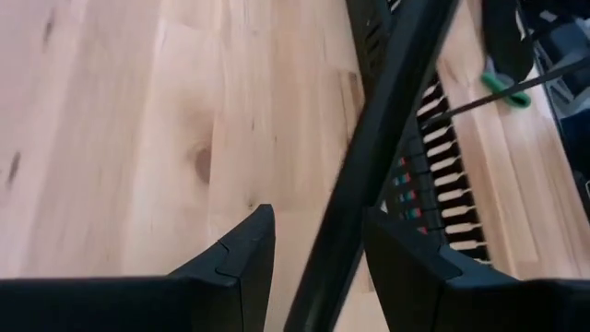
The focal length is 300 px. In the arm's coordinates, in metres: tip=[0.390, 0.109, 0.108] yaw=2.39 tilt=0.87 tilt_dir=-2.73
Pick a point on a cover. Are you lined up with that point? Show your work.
Cover: at (369, 166)
Spot straight below the gripper: (248, 257)
Gap right in the picture: about 0.011 m
Gap up in the picture: about 0.017 m
Picture right, in the arm's axes = (cos(yaw), sin(yaw)) = (cos(2.39), sin(2.39)) = (-0.731, 0.683)
Picture up, in the arm's axes = (-sin(yaw), cos(yaw)) = (-0.683, -0.731)
Move = gap right * picture right + gap up * picture up = 0.011 * (-0.731, 0.683) + 0.017 * (-0.683, -0.731) = (-0.020, -0.005) m
Goal = tip + move = (0.390, 0.109) + (-0.020, -0.005) = (0.370, 0.104) m
Distance to move = sqrt((-0.020)^2 + (-0.005)^2) = 0.021 m
Lined up (within 0.02 m)? 0.021 >= 0.02, so no
